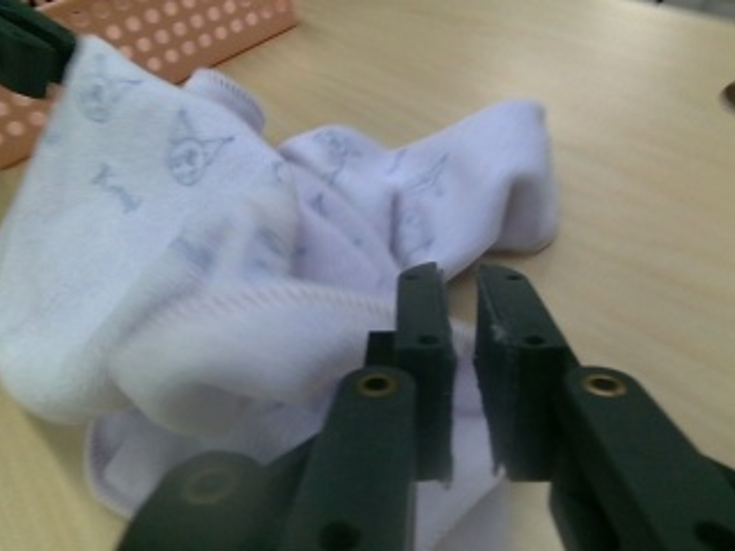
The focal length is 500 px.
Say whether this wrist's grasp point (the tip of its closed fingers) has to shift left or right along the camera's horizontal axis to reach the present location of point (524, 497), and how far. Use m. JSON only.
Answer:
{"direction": "right", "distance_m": 0.035}

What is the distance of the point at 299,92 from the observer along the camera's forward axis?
1.249ft

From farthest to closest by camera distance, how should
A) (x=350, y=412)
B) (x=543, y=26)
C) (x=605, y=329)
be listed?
(x=543, y=26) > (x=605, y=329) > (x=350, y=412)

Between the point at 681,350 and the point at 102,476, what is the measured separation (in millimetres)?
233

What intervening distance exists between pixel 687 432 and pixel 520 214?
0.11 m

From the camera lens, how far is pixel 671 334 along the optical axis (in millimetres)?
196

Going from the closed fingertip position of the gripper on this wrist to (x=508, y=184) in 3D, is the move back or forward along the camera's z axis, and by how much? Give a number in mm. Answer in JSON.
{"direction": "forward", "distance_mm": 104}

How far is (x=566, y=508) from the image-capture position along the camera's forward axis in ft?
0.22

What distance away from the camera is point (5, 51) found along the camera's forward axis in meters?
0.21

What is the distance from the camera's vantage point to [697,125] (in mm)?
276

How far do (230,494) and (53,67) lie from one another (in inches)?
8.78

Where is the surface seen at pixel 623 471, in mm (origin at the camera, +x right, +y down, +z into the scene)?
(27, 21, 50)

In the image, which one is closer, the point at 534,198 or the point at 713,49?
the point at 534,198

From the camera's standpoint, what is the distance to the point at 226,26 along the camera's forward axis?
427 mm

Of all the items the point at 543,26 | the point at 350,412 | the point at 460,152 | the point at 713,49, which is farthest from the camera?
the point at 543,26

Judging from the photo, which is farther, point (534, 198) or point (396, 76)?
point (396, 76)

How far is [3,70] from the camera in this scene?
0.21 meters

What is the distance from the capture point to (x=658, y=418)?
0.190ft

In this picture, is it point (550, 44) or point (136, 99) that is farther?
point (550, 44)

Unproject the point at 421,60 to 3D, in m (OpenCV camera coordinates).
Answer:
(0.042, -0.165, 0.380)

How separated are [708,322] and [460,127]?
0.468 ft

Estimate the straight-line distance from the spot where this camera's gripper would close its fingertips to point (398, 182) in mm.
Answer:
143

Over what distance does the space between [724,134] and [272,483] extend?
319mm

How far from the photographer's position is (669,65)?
12.59 inches

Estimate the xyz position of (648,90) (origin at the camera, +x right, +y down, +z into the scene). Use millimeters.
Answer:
(183, -120, 306)

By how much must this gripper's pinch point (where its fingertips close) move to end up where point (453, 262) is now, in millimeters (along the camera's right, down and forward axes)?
(17, -12, 96)

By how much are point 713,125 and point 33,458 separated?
382 millimetres
